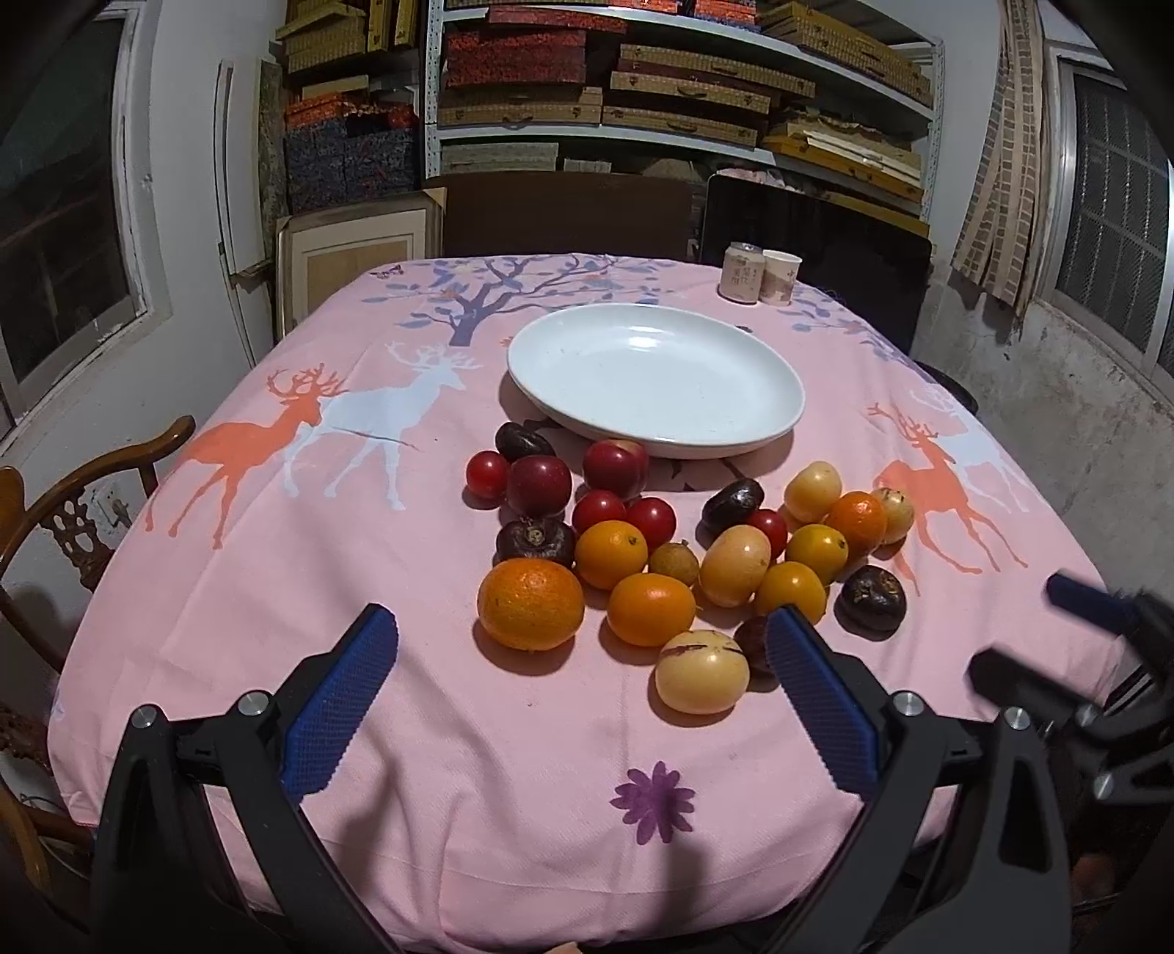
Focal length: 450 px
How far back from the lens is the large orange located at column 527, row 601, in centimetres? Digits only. 17.8
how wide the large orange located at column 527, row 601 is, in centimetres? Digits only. 4.6
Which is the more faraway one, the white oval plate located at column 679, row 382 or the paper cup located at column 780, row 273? paper cup
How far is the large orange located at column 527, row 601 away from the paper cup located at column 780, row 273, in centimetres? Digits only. 66.6
